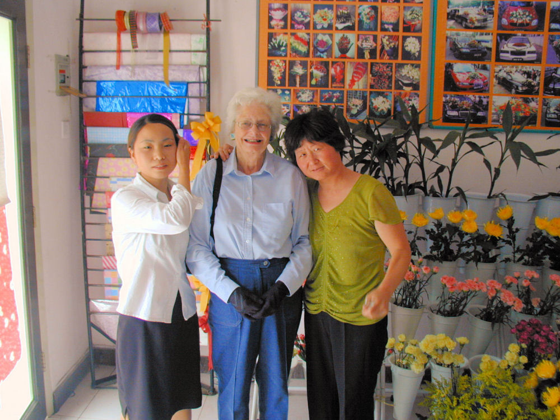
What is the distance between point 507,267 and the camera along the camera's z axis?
6.93ft

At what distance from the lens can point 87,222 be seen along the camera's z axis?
258 cm

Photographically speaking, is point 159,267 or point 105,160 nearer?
point 159,267

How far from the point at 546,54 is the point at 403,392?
2.10 metres

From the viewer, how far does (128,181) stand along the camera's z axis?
8.20 feet

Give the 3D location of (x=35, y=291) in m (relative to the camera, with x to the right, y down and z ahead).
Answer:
(-1.24, 0.41, 2.07)

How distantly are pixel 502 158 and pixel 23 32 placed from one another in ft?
7.95

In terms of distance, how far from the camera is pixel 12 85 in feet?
6.37

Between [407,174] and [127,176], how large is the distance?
1630 millimetres

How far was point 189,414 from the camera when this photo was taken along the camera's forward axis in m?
1.67

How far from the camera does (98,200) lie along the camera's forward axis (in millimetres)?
2520

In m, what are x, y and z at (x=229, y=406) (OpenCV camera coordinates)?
(-0.19, 0.75, 1.56)

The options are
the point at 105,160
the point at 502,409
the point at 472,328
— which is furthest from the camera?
the point at 105,160

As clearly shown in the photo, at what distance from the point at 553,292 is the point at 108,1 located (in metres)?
2.98

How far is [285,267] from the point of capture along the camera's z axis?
59.1 inches

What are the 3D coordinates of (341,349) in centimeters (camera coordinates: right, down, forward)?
(23, 52, 154)

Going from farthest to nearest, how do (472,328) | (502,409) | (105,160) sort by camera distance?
1. (105,160)
2. (472,328)
3. (502,409)

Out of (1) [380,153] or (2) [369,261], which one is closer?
(2) [369,261]

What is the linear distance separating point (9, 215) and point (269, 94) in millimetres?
1391

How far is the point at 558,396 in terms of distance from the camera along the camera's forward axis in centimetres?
130

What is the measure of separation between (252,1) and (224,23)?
0.21m

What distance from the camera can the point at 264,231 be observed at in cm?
150
